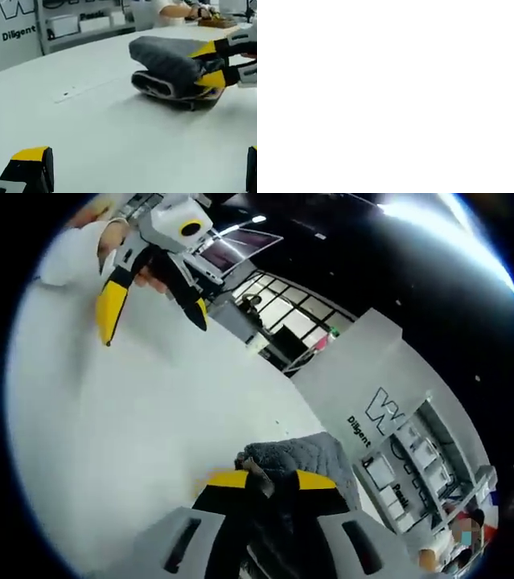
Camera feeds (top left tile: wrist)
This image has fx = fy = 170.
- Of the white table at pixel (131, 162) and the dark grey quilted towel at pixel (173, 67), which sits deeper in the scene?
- The dark grey quilted towel
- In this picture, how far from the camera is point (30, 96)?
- 383 mm
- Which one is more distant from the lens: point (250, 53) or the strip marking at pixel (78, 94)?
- The strip marking at pixel (78, 94)
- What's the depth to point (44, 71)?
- 563 mm
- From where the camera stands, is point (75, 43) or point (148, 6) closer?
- Point (148, 6)
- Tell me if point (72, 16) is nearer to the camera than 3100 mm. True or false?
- True
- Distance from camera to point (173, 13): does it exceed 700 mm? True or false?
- True
